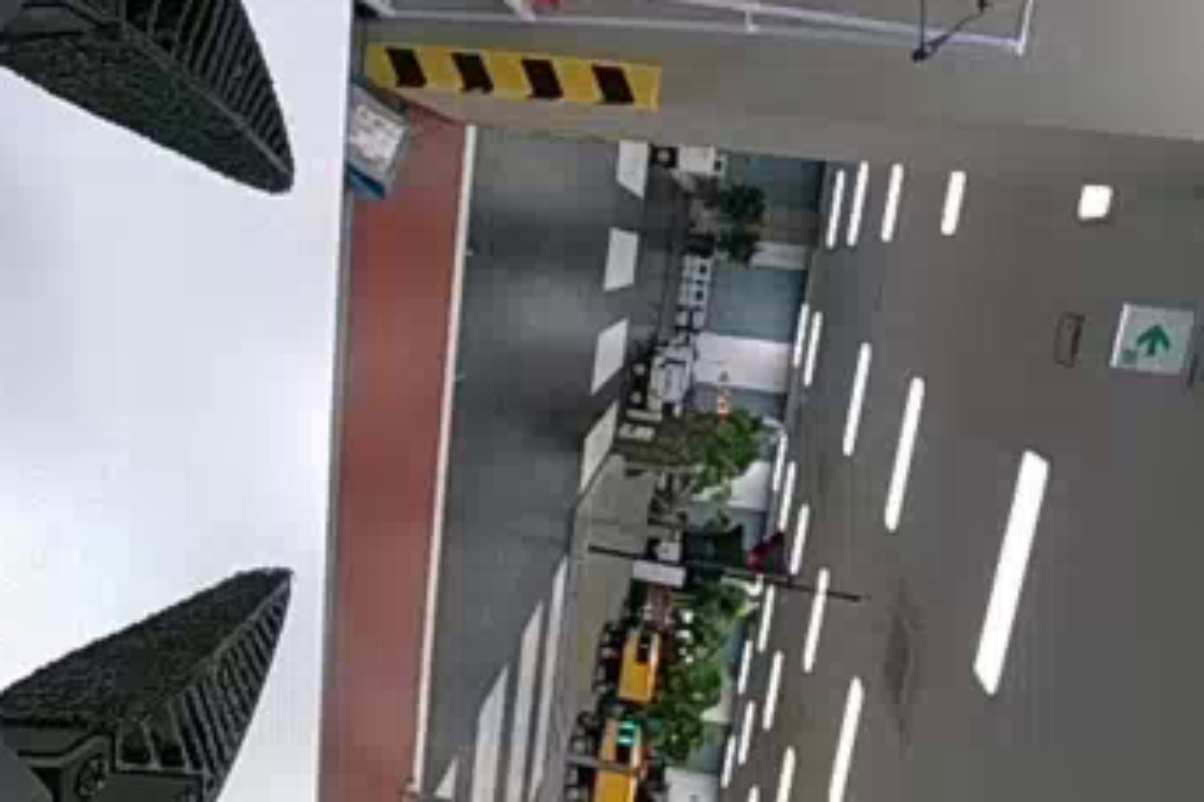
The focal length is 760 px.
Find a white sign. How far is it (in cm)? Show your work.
Pixel: (1156, 327)
Edge pixels: (1148, 373), (1157, 311)
Span in the image = sqrt((1157 - 1148)^2 + (373 - 311)^2) = 63 px
Physical span ≈ 21.6 cm
Depth = focal length * physical span / span in the image = 760 * 21.6 / 63 = 260.6 cm
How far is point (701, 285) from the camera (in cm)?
1289.6
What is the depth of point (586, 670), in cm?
828.5
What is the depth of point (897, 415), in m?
6.630
